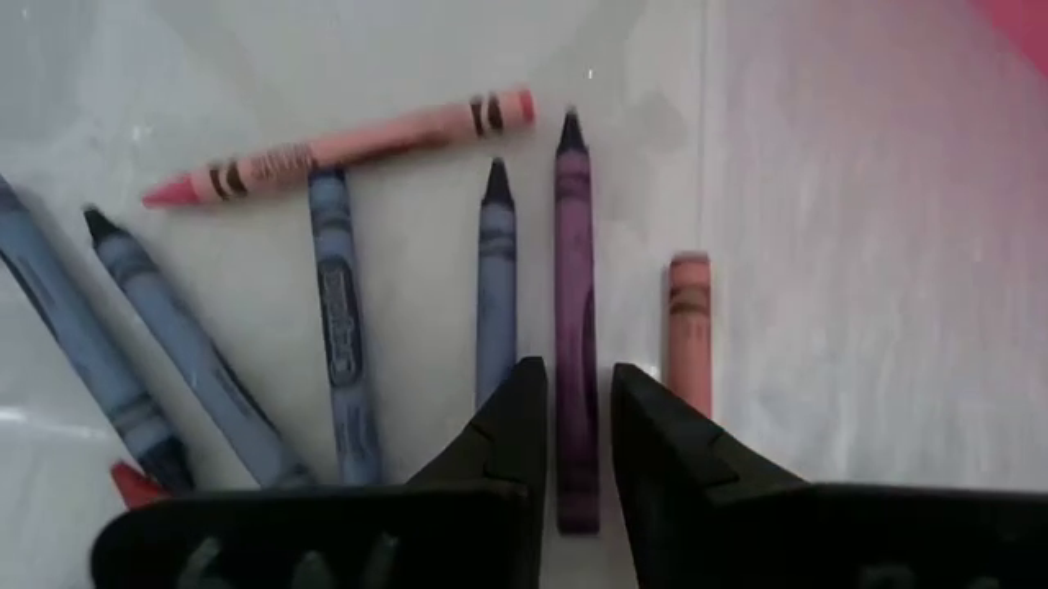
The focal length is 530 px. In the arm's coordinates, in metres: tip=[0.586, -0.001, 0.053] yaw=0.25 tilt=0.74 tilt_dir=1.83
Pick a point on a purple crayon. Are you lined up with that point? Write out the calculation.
Purple crayon: at (572, 246)
Going straight down, the gripper lands at: (577, 385)
Gap right in the image ≈ 0.000 m
Gap up in the image ≈ 0.027 m
Image right, in the arm's axes = (cos(yaw), sin(yaw)) = (cos(0.25), sin(0.25)) = (0.969, 0.247)
Image up, in the arm's axes = (-sin(yaw), cos(yaw)) = (-0.247, 0.969)
Move = gap right × image right + gap up × image up = 0.000 × (0.969, 0.247) + 0.027 × (-0.247, 0.969) = (-0.007, 0.026) m
New position = tip + move = (0.586, -0.001) + (-0.007, 0.026) = (0.579, 0.025) m
Length of the move = √((-0.007)² + 0.026²) = 0.027 m
Lined up (within 0.02 m)? 0.027 ≥ 0.02, so no
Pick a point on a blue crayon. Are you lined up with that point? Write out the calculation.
Blue crayon: at (496, 280)
Going straight down, the gripper lands at: (577, 385)
Gap right in the image ≈ -0.017 m
Gap up in the image ≈ 0.020 m
Image right, in the arm's axes = (cos(yaw), sin(yaw)) = (cos(0.25), sin(0.25)) = (0.969, 0.247)
Image up, in the arm's axes = (-sin(yaw), cos(yaw)) = (-0.247, 0.969)
Move = gap right × image right + gap up × image up = -0.017 × (0.969, 0.247) + 0.020 × (-0.247, 0.969) = (-0.021, 0.015) m
New position = tip + move = (0.586, -0.001) + (-0.021, 0.015) = (0.565, 0.014) m
Length of the move = √((-0.021)² + 0.015²) = 0.026 m
Lined up (within 0.02 m)? 0.026 ≥ 0.02, so no
